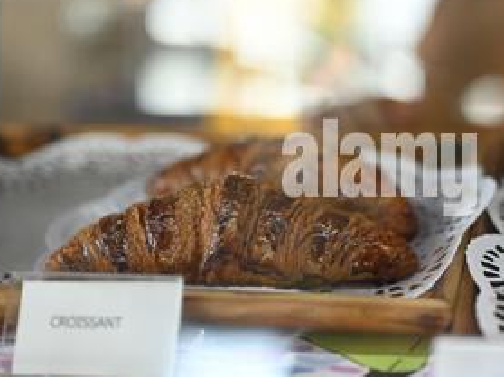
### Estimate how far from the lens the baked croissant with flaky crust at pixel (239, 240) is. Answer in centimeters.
67

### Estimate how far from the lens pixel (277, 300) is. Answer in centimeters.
64

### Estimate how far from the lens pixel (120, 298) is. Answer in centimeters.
60

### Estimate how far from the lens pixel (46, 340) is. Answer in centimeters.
60

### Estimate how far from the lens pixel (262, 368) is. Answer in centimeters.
61

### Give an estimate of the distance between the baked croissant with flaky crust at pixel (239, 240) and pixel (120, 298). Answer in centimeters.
9

